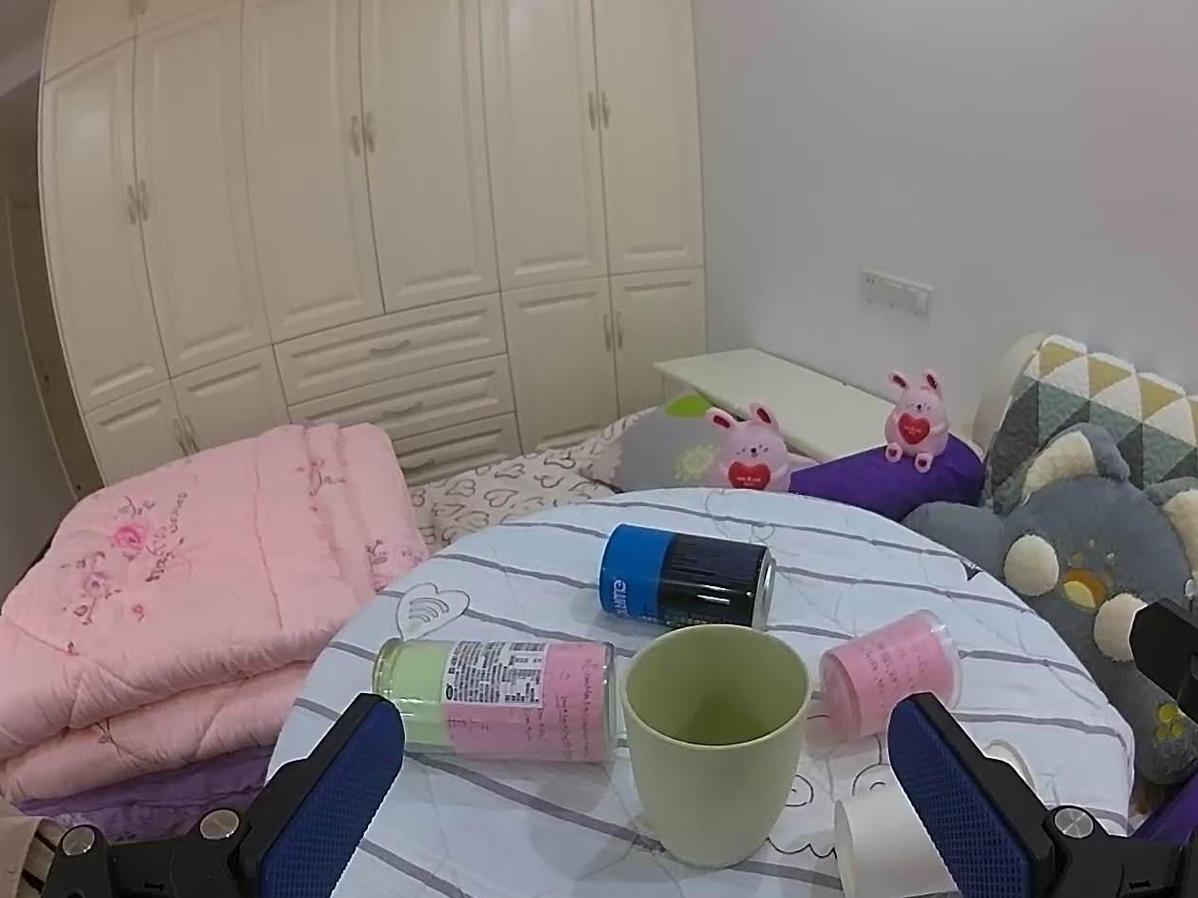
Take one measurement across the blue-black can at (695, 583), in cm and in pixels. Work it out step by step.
Real span: about 11.6 cm
Endpoints: (598, 568), (771, 595)
Apparent span = sqrt((771 - 598)^2 + (595 - 568)^2) = 175 px
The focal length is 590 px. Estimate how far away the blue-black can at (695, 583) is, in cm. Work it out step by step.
Depth = focal length * real span / apparent span = 590 * 11.6 / 175 = 39.1 cm
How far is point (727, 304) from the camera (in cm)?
203.3
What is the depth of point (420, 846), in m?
0.262
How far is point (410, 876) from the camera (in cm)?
24.5
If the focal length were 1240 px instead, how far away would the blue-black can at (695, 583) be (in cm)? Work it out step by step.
Depth = focal length * real span / apparent span = 1240 * 11.6 / 175 = 82.2 cm
